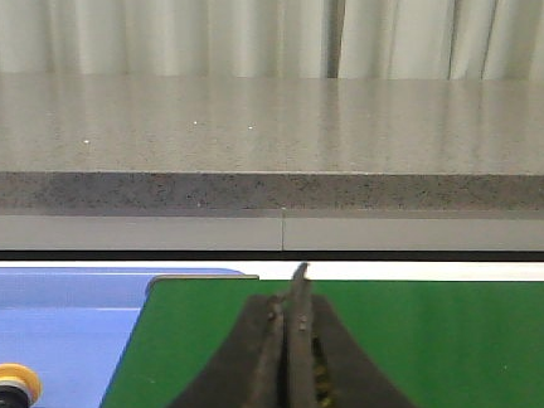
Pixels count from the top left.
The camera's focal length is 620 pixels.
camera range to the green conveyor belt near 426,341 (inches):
15
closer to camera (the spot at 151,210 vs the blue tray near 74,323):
blue tray near 74,323
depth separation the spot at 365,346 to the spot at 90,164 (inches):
10
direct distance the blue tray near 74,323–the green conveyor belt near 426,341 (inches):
11
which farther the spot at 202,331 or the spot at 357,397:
spot at 202,331
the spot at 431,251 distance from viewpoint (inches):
25
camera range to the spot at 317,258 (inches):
26
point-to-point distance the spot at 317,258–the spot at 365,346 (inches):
11
